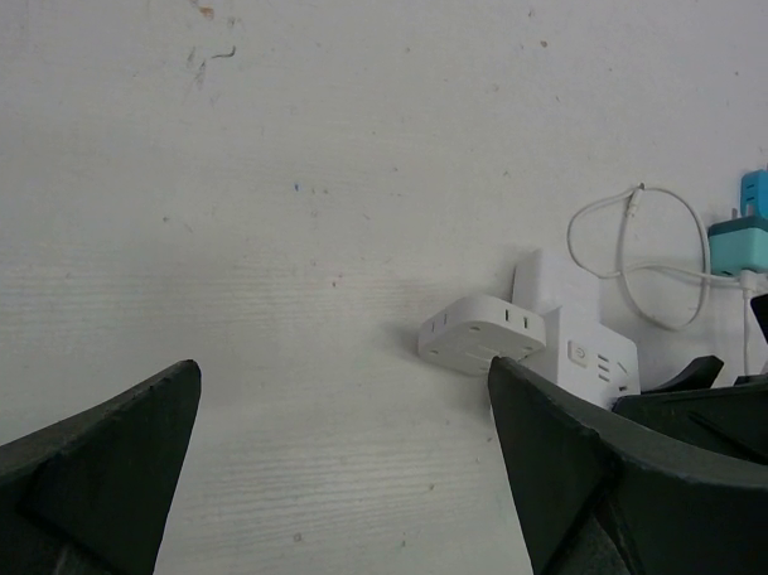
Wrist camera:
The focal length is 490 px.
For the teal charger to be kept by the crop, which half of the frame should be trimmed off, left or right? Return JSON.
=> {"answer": "left"}
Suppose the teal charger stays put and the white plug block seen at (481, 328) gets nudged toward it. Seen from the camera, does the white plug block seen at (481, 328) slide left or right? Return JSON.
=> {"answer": "right"}
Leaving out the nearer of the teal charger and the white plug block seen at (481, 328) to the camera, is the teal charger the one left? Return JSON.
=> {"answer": "yes"}
